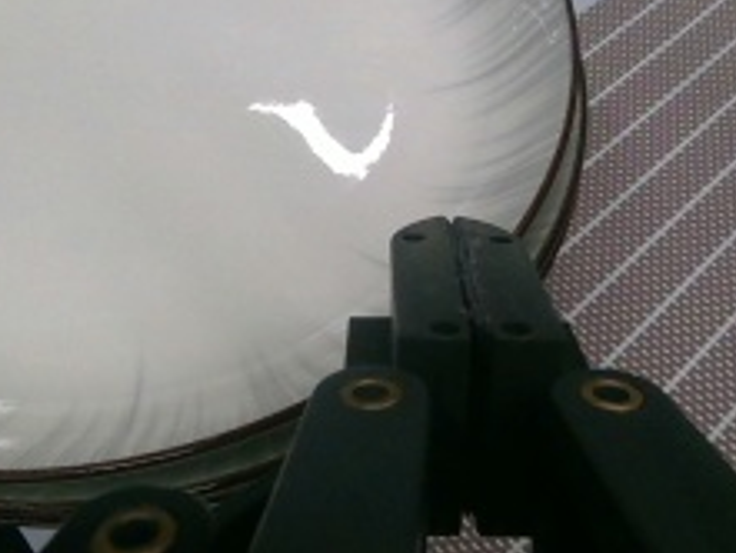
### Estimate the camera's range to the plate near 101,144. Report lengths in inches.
7.3 inches.

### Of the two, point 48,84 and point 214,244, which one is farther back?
Point 48,84 is the farther one.

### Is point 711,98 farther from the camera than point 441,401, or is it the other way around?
Point 711,98, by depth.

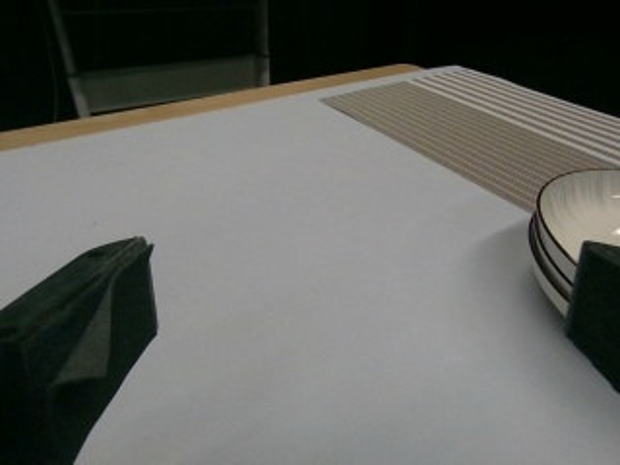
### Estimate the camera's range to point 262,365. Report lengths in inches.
8.2 inches.

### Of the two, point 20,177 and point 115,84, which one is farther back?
Point 115,84 is the farther one.

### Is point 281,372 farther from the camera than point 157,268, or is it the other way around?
Point 157,268, by depth.

